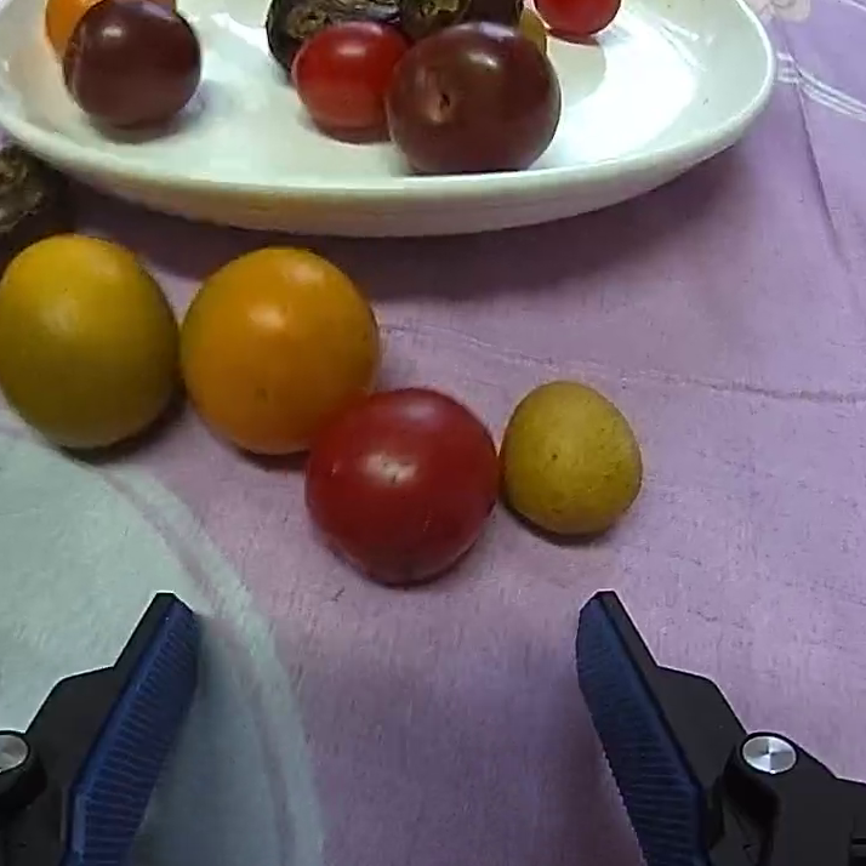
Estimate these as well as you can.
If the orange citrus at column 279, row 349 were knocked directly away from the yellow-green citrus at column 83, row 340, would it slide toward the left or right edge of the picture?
Right.
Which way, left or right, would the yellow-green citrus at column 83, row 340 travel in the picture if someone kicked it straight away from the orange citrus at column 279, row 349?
Left.
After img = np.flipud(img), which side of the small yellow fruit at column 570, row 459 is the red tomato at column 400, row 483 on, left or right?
Left.
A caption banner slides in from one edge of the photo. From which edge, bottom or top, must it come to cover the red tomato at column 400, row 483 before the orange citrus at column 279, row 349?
Bottom.
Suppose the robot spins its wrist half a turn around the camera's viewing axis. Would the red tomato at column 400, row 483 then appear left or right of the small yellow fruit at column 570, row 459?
Right.
